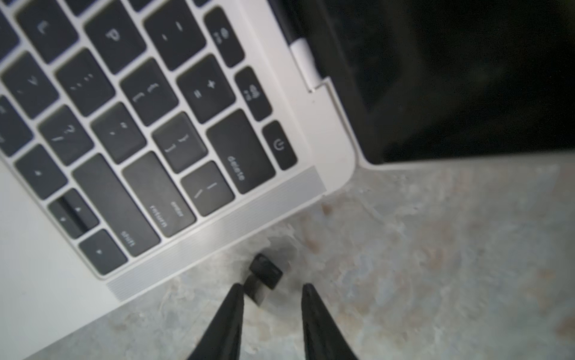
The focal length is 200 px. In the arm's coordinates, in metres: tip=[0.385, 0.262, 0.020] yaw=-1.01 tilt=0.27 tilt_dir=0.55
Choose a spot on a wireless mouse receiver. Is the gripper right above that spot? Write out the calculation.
Wireless mouse receiver: at (264, 274)
Where the gripper would land: (276, 288)
Offset right in the image ≈ -0.006 m
Offset up in the image ≈ 0.007 m
Image right, in the arm's axes = (cos(yaw), sin(yaw)) = (cos(-1.01), sin(-1.01)) = (0.532, -0.847)
Image up, in the arm's axes = (-sin(yaw), cos(yaw)) = (0.847, 0.532)
Move = offset right × image right + offset up × image up = -0.006 × (0.532, -0.847) + 0.007 × (0.847, 0.532) = (0.003, 0.009) m
Goal = tip + move = (0.385, 0.262) + (0.003, 0.009) = (0.388, 0.271) m
Length of the move = √(0.003² + 0.009²) = 0.009 m
Lined up (within 0.02 m)? 0.009 < 0.02, so yes
